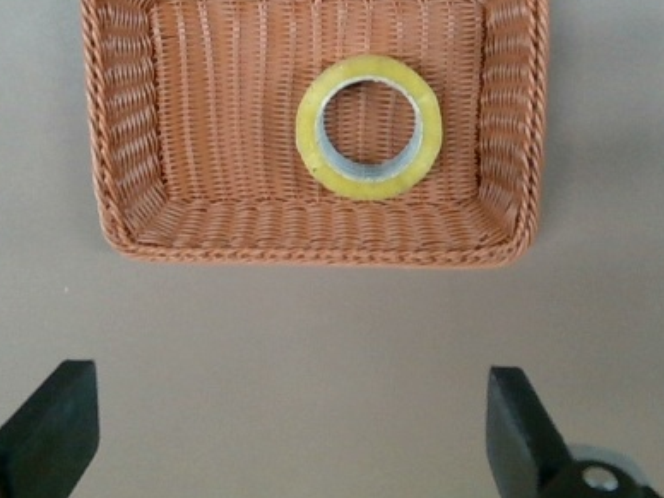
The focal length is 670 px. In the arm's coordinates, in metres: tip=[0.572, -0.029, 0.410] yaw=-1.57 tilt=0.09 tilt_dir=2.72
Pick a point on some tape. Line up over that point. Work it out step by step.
Tape: pixel (358, 180)
Spot straight below the gripper: (340, 146)
Error right in the picture ≈ 0.015 m
Error up in the picture ≈ -0.019 m
Picture right, in the arm's axes = (cos(yaw), sin(yaw)) = (cos(-1.57), sin(-1.57)) = (0.001, -1.000)
Picture up, in the arm's axes = (-sin(yaw), cos(yaw)) = (1.000, 0.001)
Move = error right × picture right + error up × picture up = 0.015 × (0.001, -1.000) + (-0.019) × (1.000, 0.001) = (-0.019, -0.015) m
Goal = tip + move = (0.572, -0.029) + (-0.019, -0.015) = (0.553, -0.044) m
Length of the move = √((-0.019)² + (-0.015)²) = 0.024 m
Already lined up (within 0.02 m)? 0.024 ≥ 0.02, so no
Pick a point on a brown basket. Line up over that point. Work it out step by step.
Brown basket: pixel (206, 38)
Spot straight below the gripper: (340, 146)
Error right in the picture ≈ -0.109 m
Error up in the picture ≈ 0.092 m
Picture right, in the arm's axes = (cos(yaw), sin(yaw)) = (cos(-1.57), sin(-1.57)) = (0.001, -1.000)
Picture up, in the arm's axes = (-sin(yaw), cos(yaw)) = (1.000, 0.001)
Move = error right × picture right + error up × picture up = -0.109 × (0.001, -1.000) + 0.092 × (1.000, 0.001) = (0.092, 0.109) m
Goal = tip + move = (0.572, -0.029) + (0.092, 0.109) = (0.664, 0.080) m
Length of the move = √(0.092² + 0.109²) = 0.143 m
Already lined up (within 0.02 m)? 0.143 ≥ 0.02, so no
